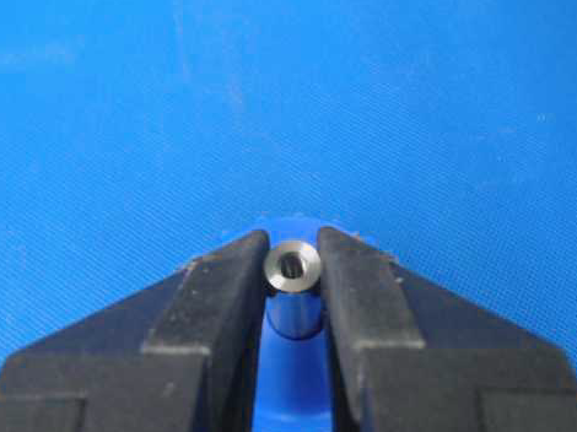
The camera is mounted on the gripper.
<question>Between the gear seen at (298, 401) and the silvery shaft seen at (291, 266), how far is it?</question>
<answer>About 36 mm</answer>
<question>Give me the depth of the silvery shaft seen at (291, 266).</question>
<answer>About 145 mm</answer>
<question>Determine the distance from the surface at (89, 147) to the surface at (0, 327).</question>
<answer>About 60 mm</answer>
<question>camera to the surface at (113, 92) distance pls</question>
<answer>About 254 mm</answer>
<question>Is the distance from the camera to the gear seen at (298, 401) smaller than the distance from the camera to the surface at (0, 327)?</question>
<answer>Yes</answer>
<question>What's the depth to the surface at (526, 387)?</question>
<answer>About 83 mm</answer>
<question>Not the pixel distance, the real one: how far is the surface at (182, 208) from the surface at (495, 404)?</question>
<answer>About 165 mm</answer>
